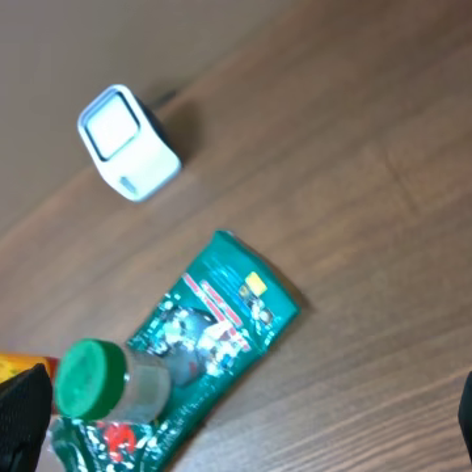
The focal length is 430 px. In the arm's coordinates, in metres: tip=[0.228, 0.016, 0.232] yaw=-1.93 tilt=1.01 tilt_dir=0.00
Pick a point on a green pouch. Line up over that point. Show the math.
Green pouch: pixel (228, 294)
Where the gripper would land: (435, 436)
Error right in the picture ≈ -0.161 m
Error up in the picture ≈ 0.124 m
Picture right, in the arm's axes = (cos(yaw), sin(yaw)) = (cos(-1.93), sin(-1.93)) = (-0.352, -0.936)
Picture up, in the arm's axes = (-sin(yaw), cos(yaw)) = (0.936, -0.352)
Move = error right × picture right + error up × picture up = -0.161 × (-0.352, -0.936) + 0.124 × (0.936, -0.352) = (0.173, 0.107) m
Target = tip + move = (0.228, 0.016) + (0.173, 0.107) = (0.401, 0.123) m
Length of the move = √(0.173² + 0.107²) = 0.203 m
Already lined up (within 0.02 m)? 0.203 ≥ 0.02, so no
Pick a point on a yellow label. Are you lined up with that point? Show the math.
Yellow label: pixel (1, 366)
Where the gripper would land: (435, 436)
Error right in the picture ≈ -0.373 m
Error up in the picture ≈ 0.062 m
Picture right, in the arm's axes = (cos(yaw), sin(yaw)) = (cos(-1.93), sin(-1.93)) = (-0.352, -0.936)
Picture up, in the arm's axes = (-sin(yaw), cos(yaw)) = (0.936, -0.352)
Move = error right × picture right + error up × picture up = -0.373 × (-0.352, -0.936) + 0.062 × (0.936, -0.352) = (0.189, 0.327) m
Target = tip + move = (0.228, 0.016) + (0.189, 0.327) = (0.417, 0.343) m
Length of the move = √(0.189² + 0.327²) = 0.378 m
Lined up (within 0.02 m)? 0.378 ≥ 0.02, so no
